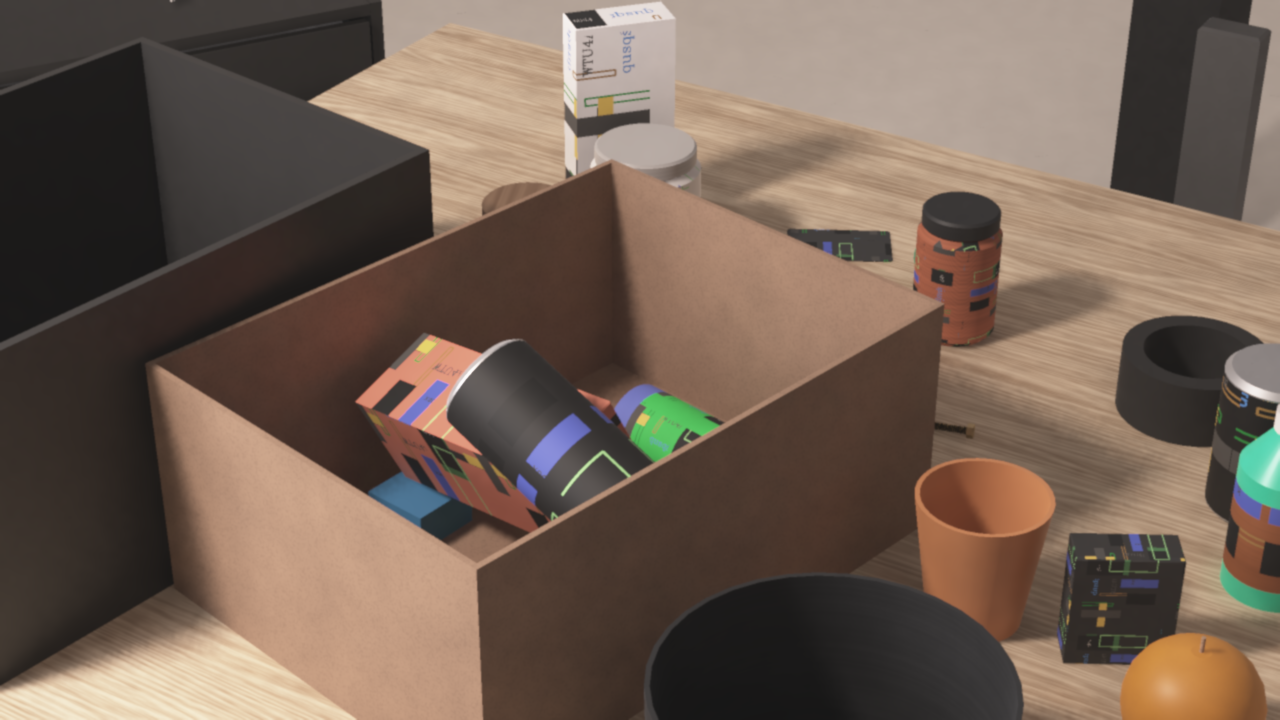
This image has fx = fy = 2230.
<question>What's the depth to the can at pixel column 540, row 429?
[A] 19.6 ft [B] 1.9 ft [C] 4.2 ft [D] 9.0 ft</question>
<answer>[C]</answer>
<question>What is the Euclidean distance between the card at pixel column 848, row 243 and the can at pixel column 540, row 429?
[A] 3.0 ft [B] 4.3 ft [C] 1.5 ft [D] 2.1 ft</question>
<answer>[D]</answer>
<question>How much jaw opening does the can at pixel column 540, row 429 require?
[A] 0.9 ft [B] 1.8 ft [C] 0.2 ft [D] 0.4 ft</question>
<answer>[C]</answer>
<question>Next: overall length of the can at pixel column 540, row 429.
[A] 0.4 ft [B] 0.6 ft [C] 1.0 ft [D] 0.2 ft</question>
<answer>[A]</answer>
<question>Please report the distance between the lens and the bolt.
[A] 22.4 ft [B] 8.5 ft [C] 13.8 ft [D] 5.2 ft</question>
<answer>[D]</answer>
